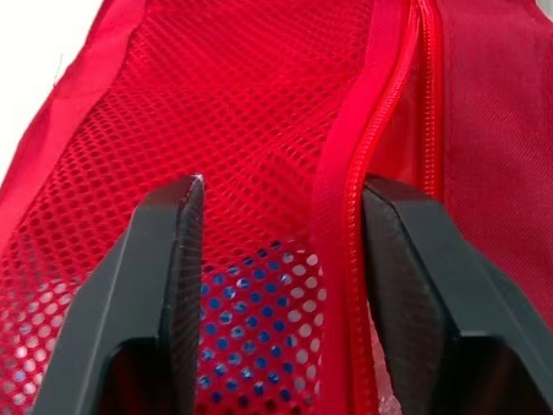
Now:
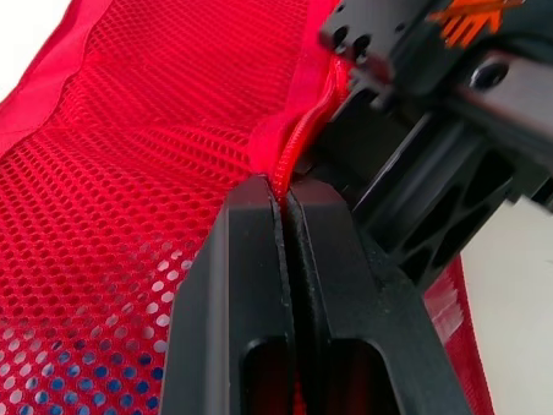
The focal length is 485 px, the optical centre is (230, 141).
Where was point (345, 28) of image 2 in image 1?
moved
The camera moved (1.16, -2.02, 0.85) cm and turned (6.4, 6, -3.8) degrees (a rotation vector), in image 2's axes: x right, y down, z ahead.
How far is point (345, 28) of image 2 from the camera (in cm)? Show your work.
In image 1: it moved, so can't triangulate
Depth by eye ≈ 10.5 cm
